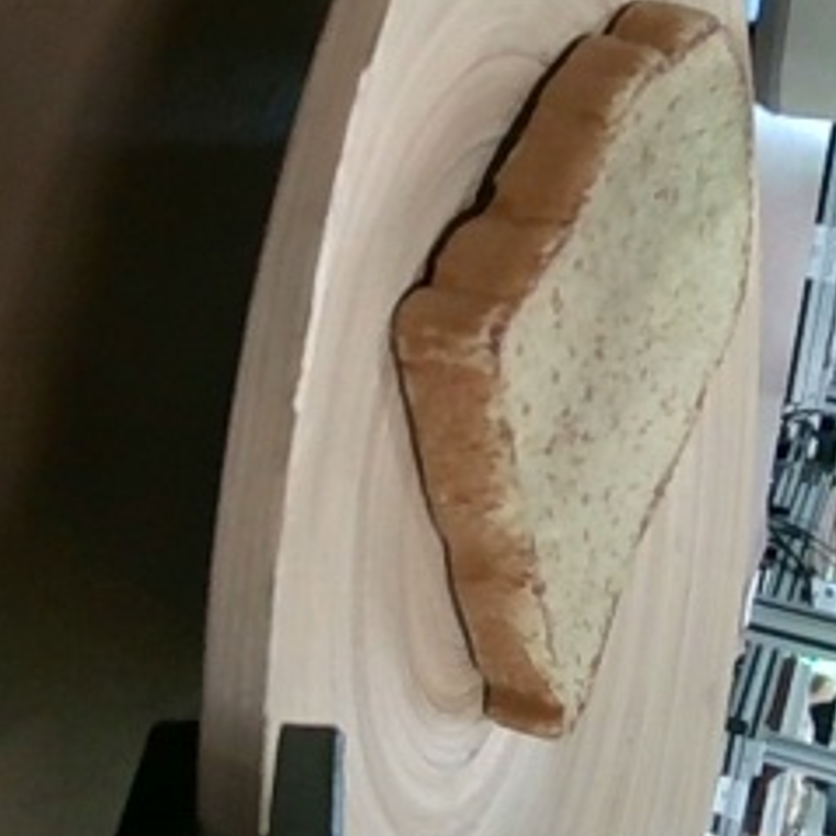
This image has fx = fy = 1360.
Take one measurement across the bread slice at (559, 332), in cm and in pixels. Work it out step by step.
Physical size ≈ 12.9 cm
Opposite edges: (455, 596), (687, 10)
Size in pixels = √((687 − 455)² + (596 − 10)²) = 630 px
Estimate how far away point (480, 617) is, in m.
0.260
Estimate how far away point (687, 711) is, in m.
0.369
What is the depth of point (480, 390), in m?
0.220
